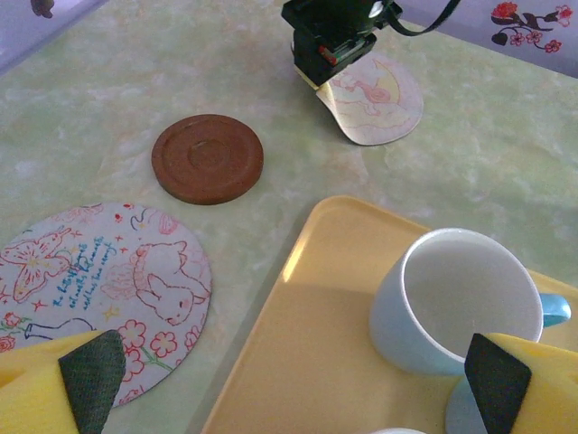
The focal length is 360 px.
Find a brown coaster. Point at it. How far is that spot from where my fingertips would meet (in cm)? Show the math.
Where the fingertips would meet: pixel (293, 327), depth ≈ 9.5 cm
Brown coaster: pixel (208, 158), depth ≈ 35.6 cm
Forward = object depth - fingertip depth = 35.6 - 9.5 = 26.1 cm
Right of the fingertips ≈ -8.2 cm
Down from the fingertips ≈ -8.8 cm
Total distance = sqrt(forward^2 + right^2 + down^2) = sqrt(26.1^2 + (-8.2)^2 + (-8.8)^2) = 28.7 cm
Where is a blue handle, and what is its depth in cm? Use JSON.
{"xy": [555, 309], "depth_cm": 21.4}
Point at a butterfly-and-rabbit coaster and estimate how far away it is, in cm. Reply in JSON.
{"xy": [99, 289], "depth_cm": 28.6}
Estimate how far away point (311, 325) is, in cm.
28.6
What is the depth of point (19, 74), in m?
0.401
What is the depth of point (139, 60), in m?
0.432
